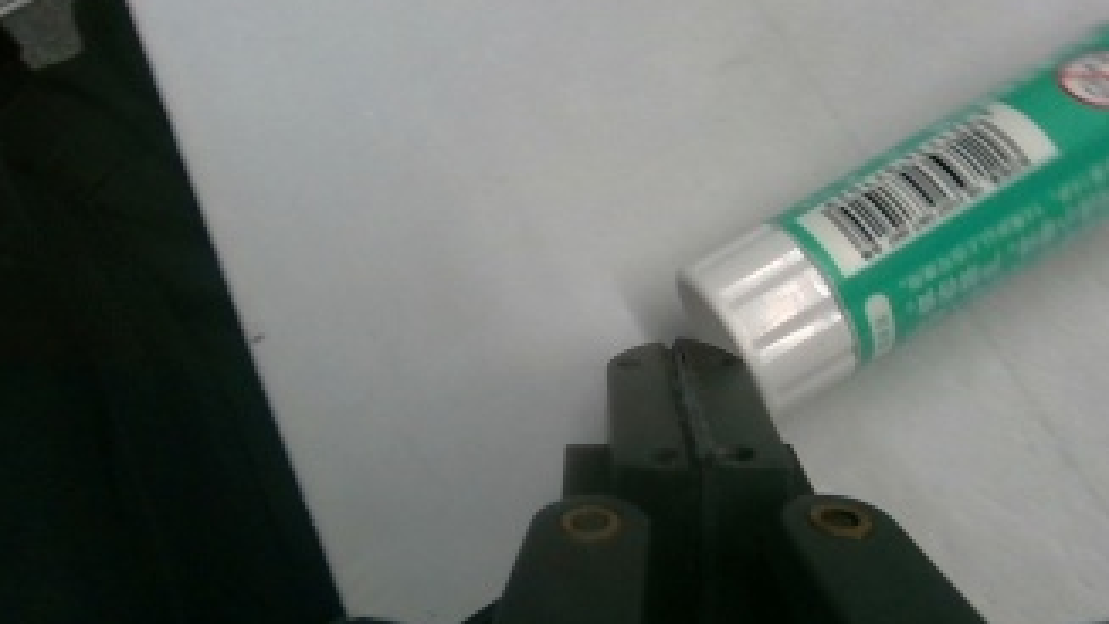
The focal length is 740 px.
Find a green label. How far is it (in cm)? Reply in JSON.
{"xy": [1029, 167], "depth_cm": 9.4}
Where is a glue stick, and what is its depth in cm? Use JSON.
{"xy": [822, 286], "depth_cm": 9.3}
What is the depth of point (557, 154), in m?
0.130
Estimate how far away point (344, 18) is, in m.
0.141
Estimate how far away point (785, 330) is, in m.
0.095
